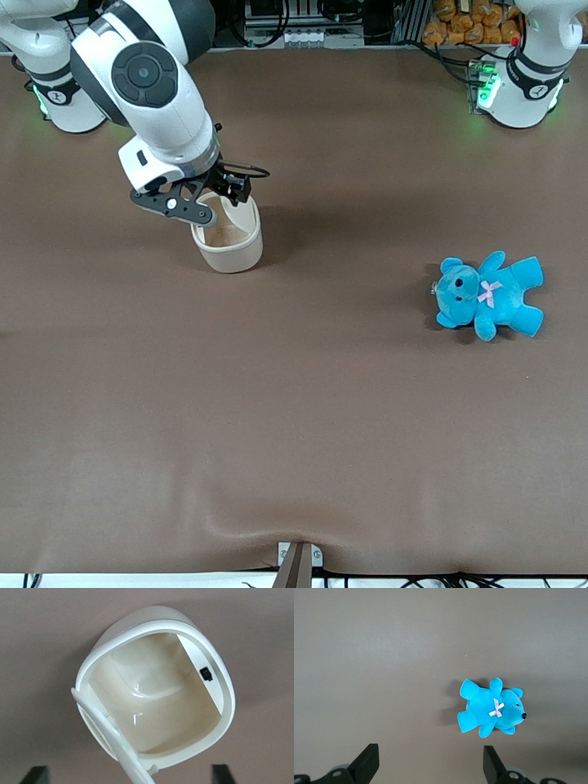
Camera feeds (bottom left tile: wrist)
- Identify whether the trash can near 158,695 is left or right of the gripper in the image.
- right
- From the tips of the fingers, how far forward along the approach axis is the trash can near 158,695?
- approx. 252 mm
